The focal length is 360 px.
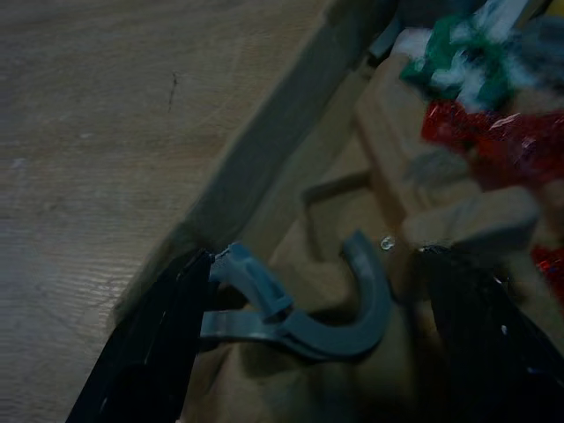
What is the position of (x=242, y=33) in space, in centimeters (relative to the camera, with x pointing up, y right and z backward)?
(13.5, -3.5, -27.3)

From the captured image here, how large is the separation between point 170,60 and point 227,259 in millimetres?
230

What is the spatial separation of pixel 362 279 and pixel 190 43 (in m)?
0.249

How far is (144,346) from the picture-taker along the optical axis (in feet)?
0.222

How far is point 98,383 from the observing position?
0.062m

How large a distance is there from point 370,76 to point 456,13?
0.049 meters

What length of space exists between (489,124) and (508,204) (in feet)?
0.137

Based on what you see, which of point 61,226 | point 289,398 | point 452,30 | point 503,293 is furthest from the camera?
point 61,226

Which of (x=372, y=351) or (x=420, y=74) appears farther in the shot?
(x=420, y=74)

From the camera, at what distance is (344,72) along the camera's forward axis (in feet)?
0.635

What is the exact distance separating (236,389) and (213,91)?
198 mm

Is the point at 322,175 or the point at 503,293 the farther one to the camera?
the point at 322,175

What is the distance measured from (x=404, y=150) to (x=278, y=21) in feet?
0.580

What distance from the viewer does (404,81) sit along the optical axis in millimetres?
162

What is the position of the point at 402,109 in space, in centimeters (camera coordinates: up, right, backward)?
(4.4, 5.0, -15.5)

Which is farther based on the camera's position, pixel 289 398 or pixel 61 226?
pixel 61 226

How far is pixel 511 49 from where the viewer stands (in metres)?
0.143

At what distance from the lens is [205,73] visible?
0.856 ft

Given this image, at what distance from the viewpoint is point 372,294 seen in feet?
0.392

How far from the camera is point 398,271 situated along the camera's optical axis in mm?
119

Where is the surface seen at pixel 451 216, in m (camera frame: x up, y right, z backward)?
(-0.002, 0.051, -0.111)

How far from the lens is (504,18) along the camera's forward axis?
145mm

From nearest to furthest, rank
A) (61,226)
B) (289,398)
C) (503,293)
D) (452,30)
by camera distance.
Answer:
(503,293) < (289,398) < (452,30) < (61,226)
